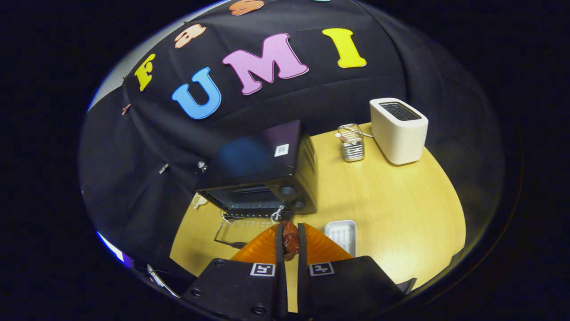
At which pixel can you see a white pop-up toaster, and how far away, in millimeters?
[398, 129], 263 millimeters

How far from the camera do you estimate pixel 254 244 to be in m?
0.092

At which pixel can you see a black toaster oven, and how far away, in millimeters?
(267, 169), 281 millimeters

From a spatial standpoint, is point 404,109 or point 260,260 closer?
point 260,260

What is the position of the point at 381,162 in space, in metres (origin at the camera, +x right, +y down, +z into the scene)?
(0.285, -0.012, 0.389)

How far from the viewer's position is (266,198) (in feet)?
1.494

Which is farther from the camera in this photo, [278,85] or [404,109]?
[278,85]

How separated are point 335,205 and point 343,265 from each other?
32.3 cm

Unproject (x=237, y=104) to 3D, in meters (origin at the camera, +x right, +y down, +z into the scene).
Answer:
(-0.275, -0.376, 0.669)

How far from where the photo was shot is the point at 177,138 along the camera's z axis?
799 millimetres

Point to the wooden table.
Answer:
(392,209)

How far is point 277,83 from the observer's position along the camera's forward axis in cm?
57.8

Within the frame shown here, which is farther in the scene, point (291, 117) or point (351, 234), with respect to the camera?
point (291, 117)

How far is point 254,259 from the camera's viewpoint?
2.88 inches

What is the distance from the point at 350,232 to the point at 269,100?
2.295ft

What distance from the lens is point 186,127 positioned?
0.761 meters

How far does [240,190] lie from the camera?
506 millimetres

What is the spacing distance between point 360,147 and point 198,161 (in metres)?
1.047

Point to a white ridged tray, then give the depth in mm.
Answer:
(341, 235), 273 mm

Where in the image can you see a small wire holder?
(352, 142)

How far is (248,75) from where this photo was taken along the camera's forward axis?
549 mm

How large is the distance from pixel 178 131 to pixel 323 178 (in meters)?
0.985
